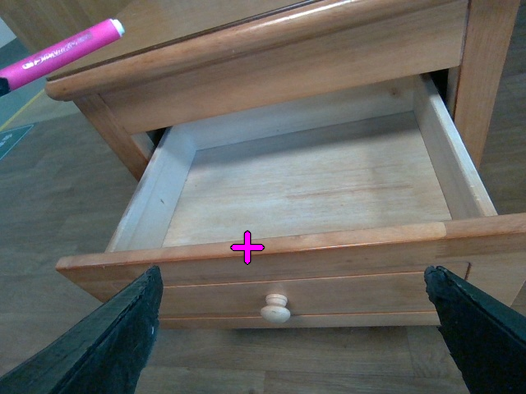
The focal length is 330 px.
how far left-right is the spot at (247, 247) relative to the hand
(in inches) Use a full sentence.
Seen from the wrist camera, the spot at (247, 247) is offset from the fingertips by 0.8in to the left.
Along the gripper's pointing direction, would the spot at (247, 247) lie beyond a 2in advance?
Yes
